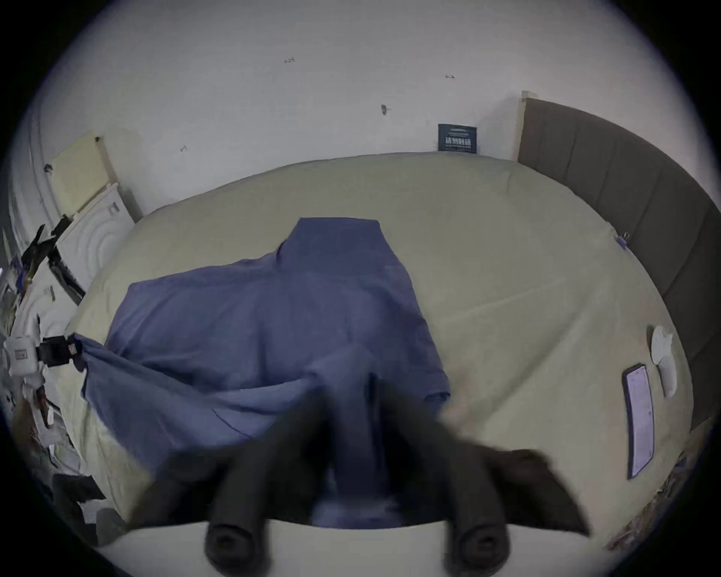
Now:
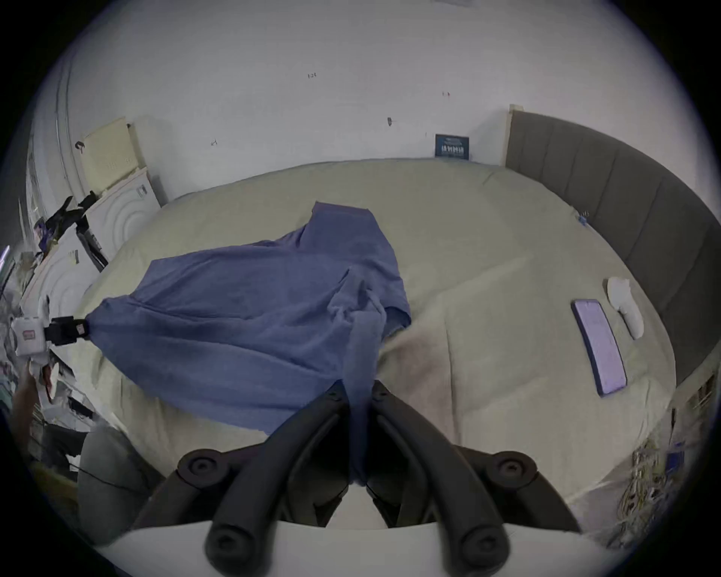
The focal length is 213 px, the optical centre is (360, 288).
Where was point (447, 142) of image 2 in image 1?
[452, 133]
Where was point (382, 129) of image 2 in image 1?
[376, 119]
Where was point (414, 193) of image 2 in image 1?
[429, 206]
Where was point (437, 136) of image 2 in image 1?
[440, 127]
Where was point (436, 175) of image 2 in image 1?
[449, 176]
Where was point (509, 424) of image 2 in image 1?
out of view
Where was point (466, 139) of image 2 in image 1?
[474, 129]
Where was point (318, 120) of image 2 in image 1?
[300, 112]
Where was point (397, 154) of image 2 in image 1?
[395, 148]
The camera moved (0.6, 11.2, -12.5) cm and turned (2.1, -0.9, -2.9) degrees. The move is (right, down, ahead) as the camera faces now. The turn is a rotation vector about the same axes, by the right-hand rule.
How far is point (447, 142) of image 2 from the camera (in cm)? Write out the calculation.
In image 1: (452, 133)
Lens distortion: too large to triangulate
Depth by eye ≈ 82.8 cm
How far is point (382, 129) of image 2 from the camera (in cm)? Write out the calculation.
In image 1: (376, 119)
Lens distortion: too large to triangulate
Depth by eye ≈ 82.0 cm
